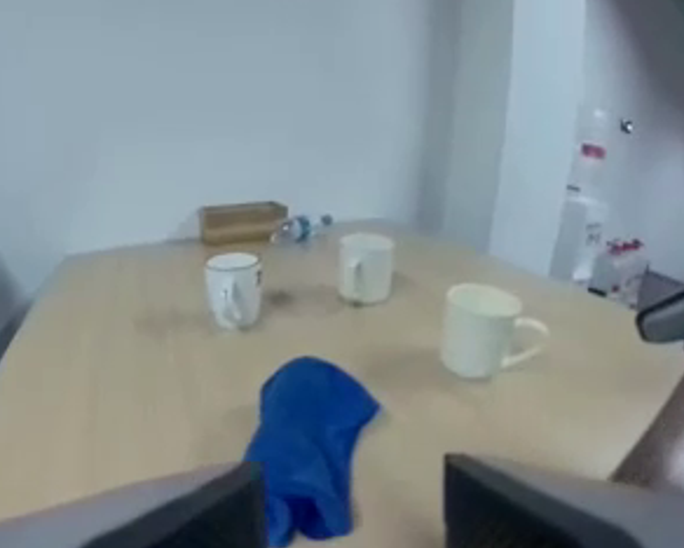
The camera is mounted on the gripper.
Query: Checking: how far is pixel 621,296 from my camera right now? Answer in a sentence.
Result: The camera is 222 cm from pixel 621,296.
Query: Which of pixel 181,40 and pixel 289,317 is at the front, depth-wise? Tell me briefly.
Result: Going with pixel 289,317.
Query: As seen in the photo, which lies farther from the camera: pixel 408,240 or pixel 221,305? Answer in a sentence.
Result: It would be pixel 408,240.
